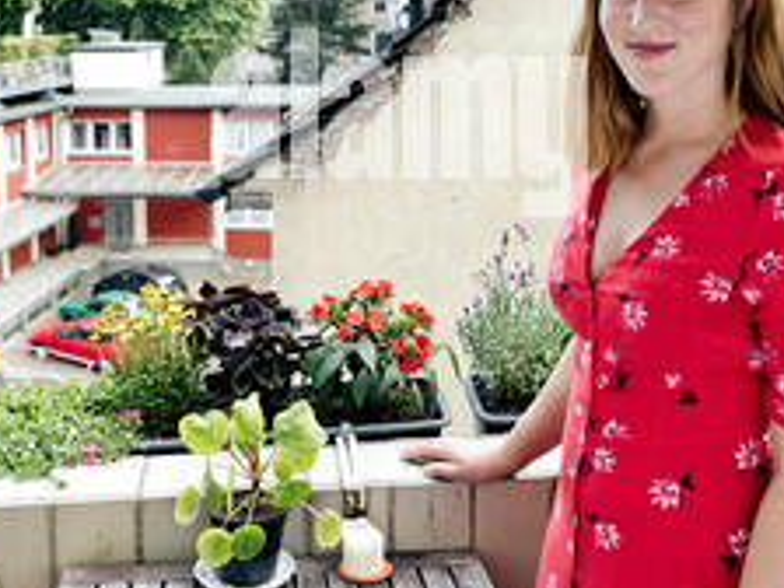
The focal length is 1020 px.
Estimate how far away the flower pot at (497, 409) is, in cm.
173.3
